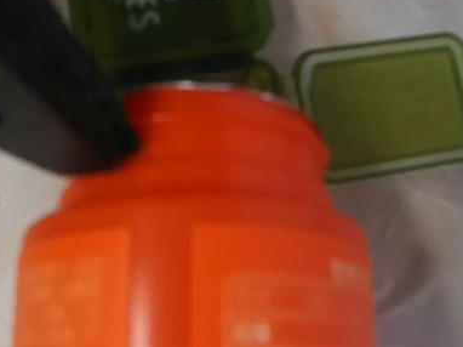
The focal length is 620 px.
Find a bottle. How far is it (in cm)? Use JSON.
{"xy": [196, 317], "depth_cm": 6.4}
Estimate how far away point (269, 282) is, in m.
0.067
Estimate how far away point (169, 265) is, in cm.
6.6
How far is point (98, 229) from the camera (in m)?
0.070
